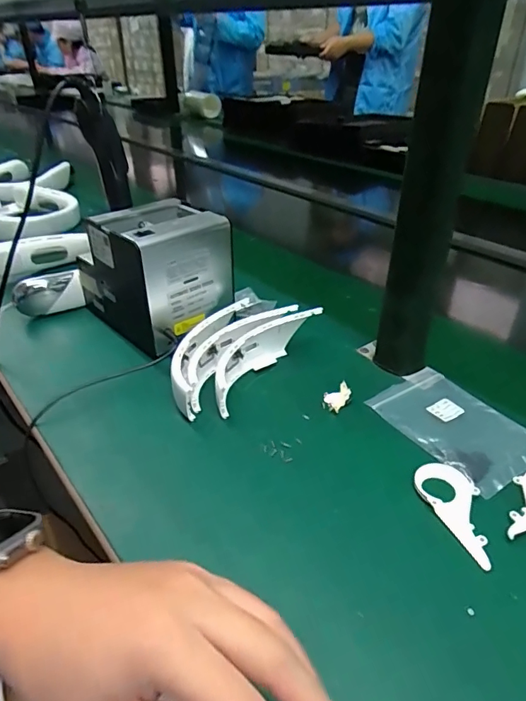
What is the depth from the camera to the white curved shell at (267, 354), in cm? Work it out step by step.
Edge pixels: (321, 307), (220, 417)
True span parallel to the image plane ~ 17.0 cm
Span in pixels = sqrt((321 - 220)**2 + (417 - 307)**2) = 149 px
Focal length ~ 470 px
Distance from the camera = focal length * true span / span in pixels = 470 * 17.0 / 149 = 53.6 cm
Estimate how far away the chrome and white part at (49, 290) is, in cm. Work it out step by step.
Edge pixels: (12, 302), (82, 288)
True span parallel to the image plane ~ 9.9 cm
Span in pixels = sqrt((82 - 12)**2 + (302 - 288)**2) = 71 px
Distance from the camera = focal length * true span / span in pixels = 470 * 9.9 / 71 = 65.5 cm
